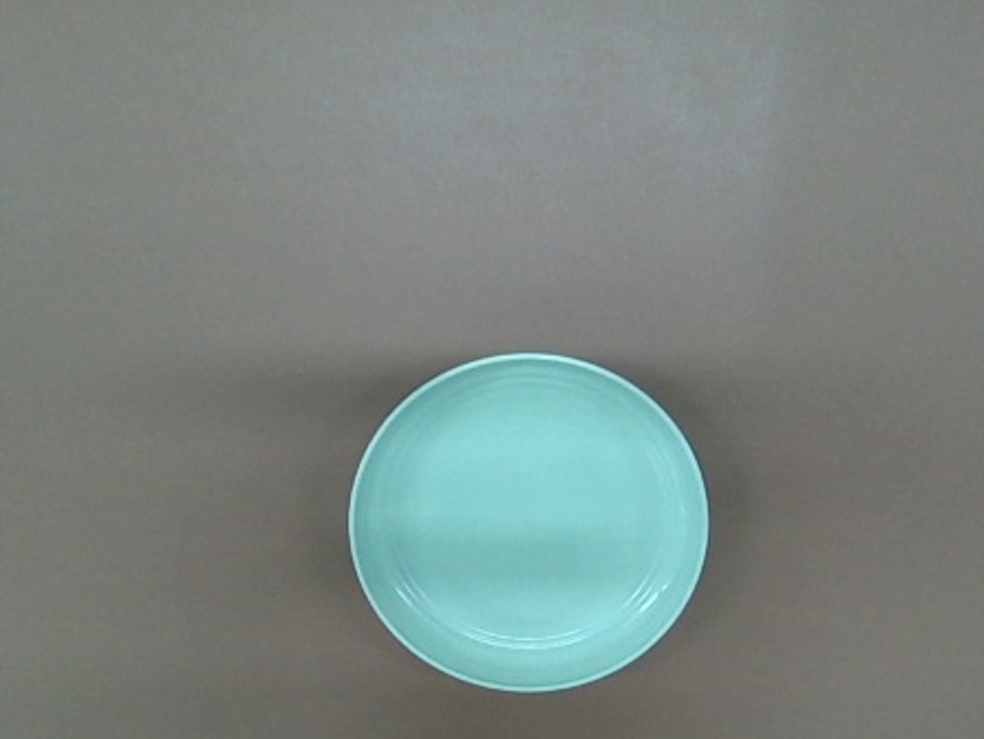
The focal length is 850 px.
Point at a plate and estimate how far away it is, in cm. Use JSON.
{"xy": [531, 505], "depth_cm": 48.8}
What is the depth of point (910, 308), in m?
0.458
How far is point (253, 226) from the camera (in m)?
0.449
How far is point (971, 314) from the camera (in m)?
0.459
